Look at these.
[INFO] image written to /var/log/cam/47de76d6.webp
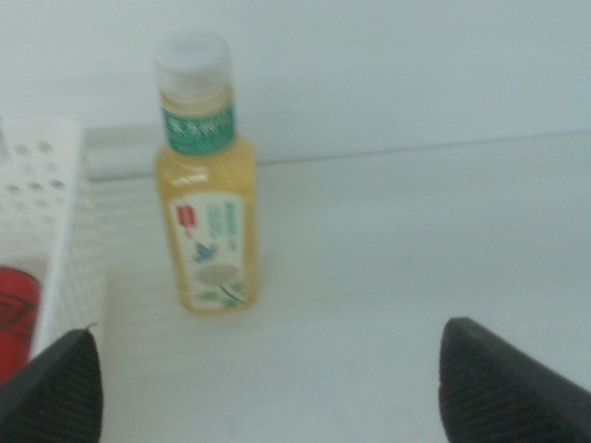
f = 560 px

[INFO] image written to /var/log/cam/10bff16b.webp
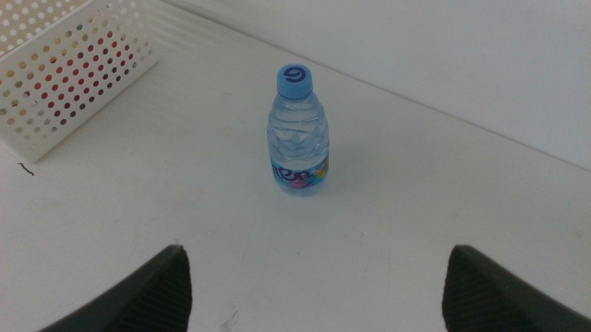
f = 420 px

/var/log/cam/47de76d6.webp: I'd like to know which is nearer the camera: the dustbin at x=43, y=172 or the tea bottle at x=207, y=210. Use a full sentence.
Depth-wise, of the dustbin at x=43, y=172 and the tea bottle at x=207, y=210, the nearer is the tea bottle.
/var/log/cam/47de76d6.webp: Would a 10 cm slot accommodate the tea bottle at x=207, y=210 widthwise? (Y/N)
Y
